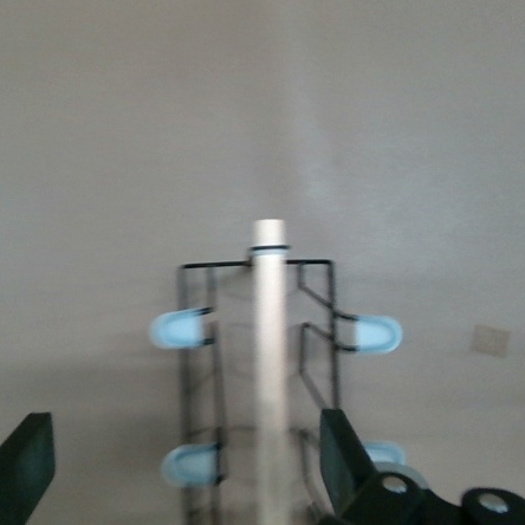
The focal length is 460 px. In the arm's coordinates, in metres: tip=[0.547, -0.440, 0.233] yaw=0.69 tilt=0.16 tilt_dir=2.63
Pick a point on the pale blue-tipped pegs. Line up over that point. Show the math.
Pale blue-tipped pegs: pixel (180, 329)
Where the gripper would land: (223, 335)
Offset right in the picture ≈ -0.020 m
Offset up in the picture ≈ 0.020 m
Picture right, in the arm's axes = (cos(yaw), sin(yaw)) = (cos(0.69), sin(0.69)) = (0.771, 0.637)
Picture up, in the arm's axes = (-sin(yaw), cos(yaw)) = (-0.637, 0.771)
Move = offset right · picture right + offset up · picture up = -0.020 · (0.771, 0.637) + 0.020 · (-0.637, 0.771) = (-0.028, 0.003) m
Target = tip + move = (0.547, -0.440) + (-0.028, 0.003) = (0.519, -0.437) m
Length of the move = √((-0.028)² + 0.003²) = 0.028 m
Lined up before the move (within 0.02 m)? 0.028 ≥ 0.02, so no
